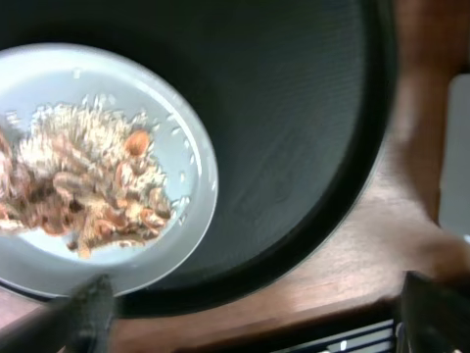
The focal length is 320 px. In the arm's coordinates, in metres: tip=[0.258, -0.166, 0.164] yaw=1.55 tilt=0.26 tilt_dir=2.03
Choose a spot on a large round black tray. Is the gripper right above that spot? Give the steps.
Large round black tray: at (280, 65)
Where the gripper would land: (211, 157)
Gap right in the image ≈ 0.057 m
Gap up in the image ≈ 0.064 m
Image right, in the arm's axes = (cos(yaw), sin(yaw)) = (cos(1.55), sin(1.55)) = (0.021, 1.000)
Image up, in the arm's axes = (-sin(yaw), cos(yaw)) = (-1.000, 0.021)
Move = gap right · image right + gap up · image up = 0.057 · (0.021, 1.000) + 0.064 · (-1.000, 0.021) = (-0.063, 0.058) m
New position = tip + move = (0.258, -0.166) + (-0.063, 0.058) = (0.195, -0.108) m
Length of the move = √((-0.063)² + 0.058²) = 0.086 m
Lined up (within 0.02 m)? 0.086 ≥ 0.02, so no
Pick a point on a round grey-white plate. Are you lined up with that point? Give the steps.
Round grey-white plate: at (29, 77)
Where the gripper would land: (211, 157)
Gap right in the image ≈ -0.111 m
Gap up in the image ≈ 0.056 m
Image right, in the arm's axes = (cos(yaw), sin(yaw)) = (cos(1.55), sin(1.55)) = (0.021, 1.000)
Image up, in the arm's axes = (-sin(yaw), cos(yaw)) = (-1.000, 0.021)
Move = gap right · image right + gap up · image up = -0.111 · (0.021, 1.000) + 0.056 · (-1.000, 0.021) = (-0.058, -0.110) m
New position = tip + move = (0.258, -0.166) + (-0.058, -0.110) = (0.200, -0.276) m
Length of the move = √((-0.058)² + (-0.110)²) = 0.124 m
Lined up (within 0.02 m)? 0.124 ≥ 0.02, so no
